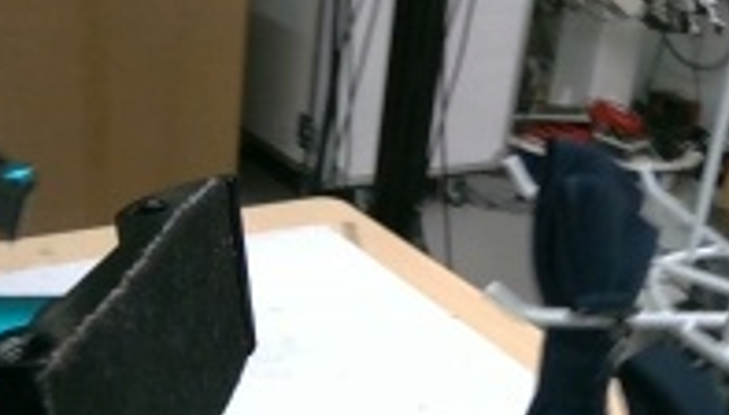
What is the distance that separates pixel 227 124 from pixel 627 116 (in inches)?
62.93

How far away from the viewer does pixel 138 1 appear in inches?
77.53

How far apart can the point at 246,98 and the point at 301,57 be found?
321 mm

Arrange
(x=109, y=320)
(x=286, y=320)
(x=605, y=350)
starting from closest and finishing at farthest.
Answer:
(x=109, y=320)
(x=605, y=350)
(x=286, y=320)

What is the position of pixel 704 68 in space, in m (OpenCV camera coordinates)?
(1.482, -0.606, 3.313)

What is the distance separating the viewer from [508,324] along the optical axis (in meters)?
0.632

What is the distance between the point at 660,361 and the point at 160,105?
2000 mm

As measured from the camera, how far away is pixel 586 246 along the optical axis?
7.63 inches

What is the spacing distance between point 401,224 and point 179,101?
77.4 cm

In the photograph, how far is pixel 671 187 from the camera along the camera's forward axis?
9.991 ft

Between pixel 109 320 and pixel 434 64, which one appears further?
pixel 434 64

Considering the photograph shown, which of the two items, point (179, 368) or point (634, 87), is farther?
point (634, 87)

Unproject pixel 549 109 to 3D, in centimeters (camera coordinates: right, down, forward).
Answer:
(75.4, -39.9, 319.1)

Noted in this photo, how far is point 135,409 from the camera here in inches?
2.94

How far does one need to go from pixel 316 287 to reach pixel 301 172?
1.840 m

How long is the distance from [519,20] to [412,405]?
2.293 metres

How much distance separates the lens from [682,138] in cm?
322.5

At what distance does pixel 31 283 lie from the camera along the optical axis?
613 mm

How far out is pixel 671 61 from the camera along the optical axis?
346.6cm

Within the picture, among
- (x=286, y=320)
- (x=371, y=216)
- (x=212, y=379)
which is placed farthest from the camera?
(x=371, y=216)

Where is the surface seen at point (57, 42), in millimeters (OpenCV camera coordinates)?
(-674, -371, 1913)

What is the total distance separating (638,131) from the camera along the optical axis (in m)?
3.040

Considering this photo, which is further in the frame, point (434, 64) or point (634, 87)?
point (634, 87)
